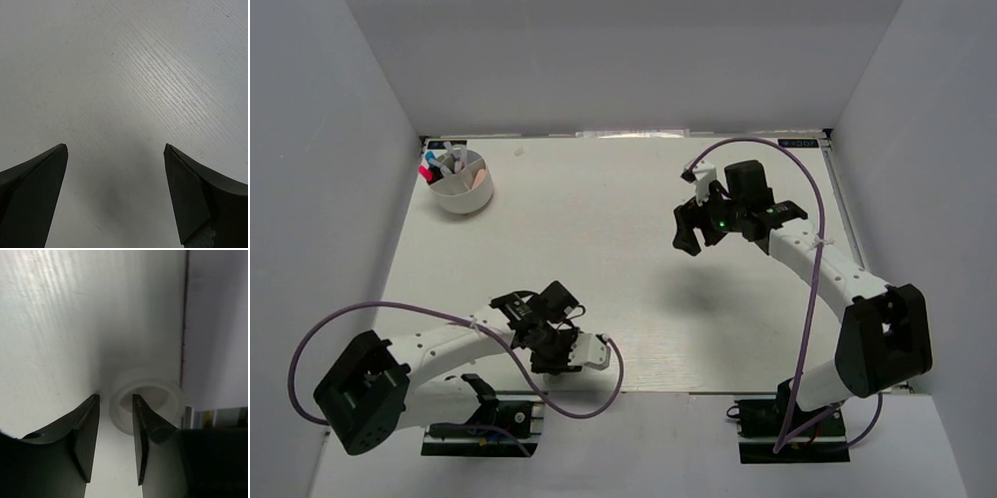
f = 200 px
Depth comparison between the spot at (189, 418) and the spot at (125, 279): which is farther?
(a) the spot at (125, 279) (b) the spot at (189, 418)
(b)
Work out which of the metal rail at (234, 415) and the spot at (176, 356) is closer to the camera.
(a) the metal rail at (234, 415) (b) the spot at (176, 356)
(b)
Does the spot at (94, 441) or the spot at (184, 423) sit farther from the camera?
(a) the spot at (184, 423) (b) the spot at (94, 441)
(a)
